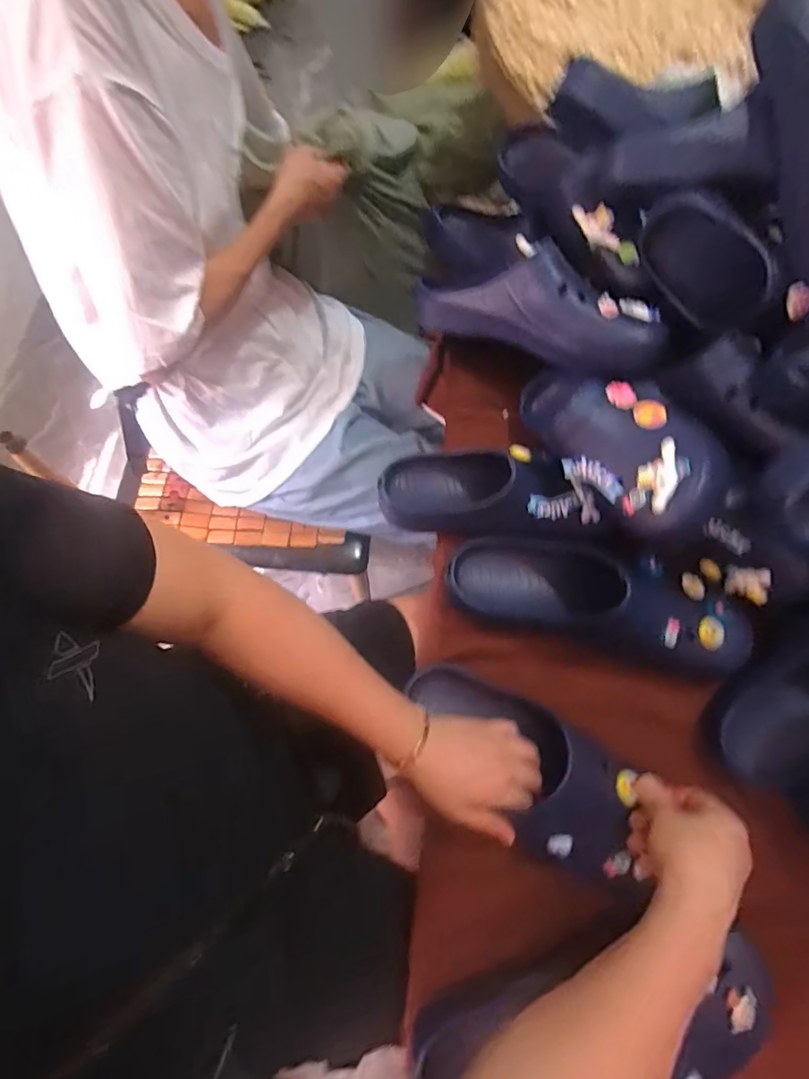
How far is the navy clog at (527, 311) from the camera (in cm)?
60.3
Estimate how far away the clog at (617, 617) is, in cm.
53.2
